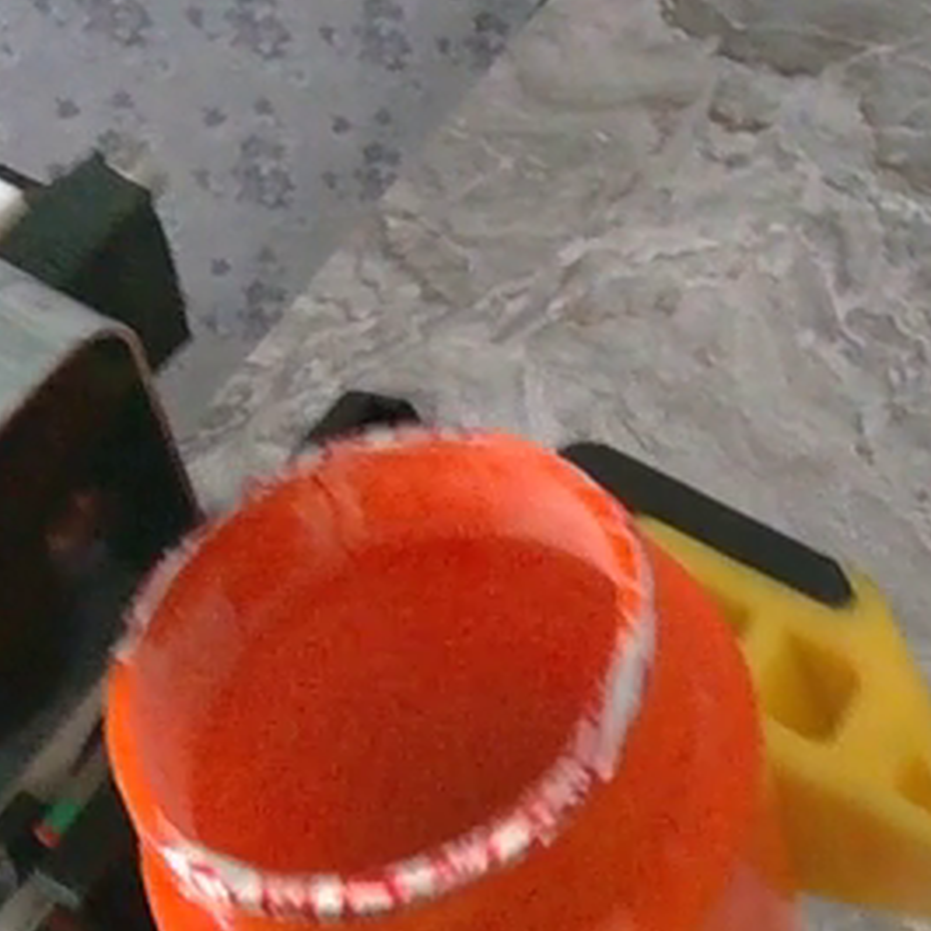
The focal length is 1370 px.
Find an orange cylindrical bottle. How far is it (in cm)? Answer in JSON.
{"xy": [439, 726], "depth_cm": 12.0}
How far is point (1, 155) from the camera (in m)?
0.707
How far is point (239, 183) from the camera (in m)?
0.804
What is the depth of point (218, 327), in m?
0.824
